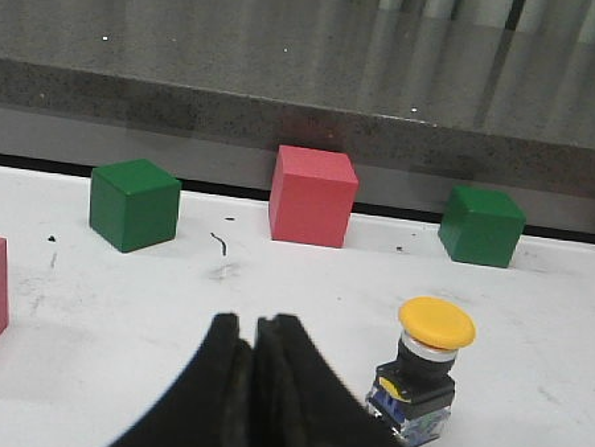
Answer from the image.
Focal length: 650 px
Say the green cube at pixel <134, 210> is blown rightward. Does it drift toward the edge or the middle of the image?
The middle.

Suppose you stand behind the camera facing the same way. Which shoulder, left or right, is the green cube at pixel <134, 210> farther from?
Right.

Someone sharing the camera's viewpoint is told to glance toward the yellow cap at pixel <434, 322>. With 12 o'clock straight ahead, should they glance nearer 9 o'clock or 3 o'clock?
3 o'clock.

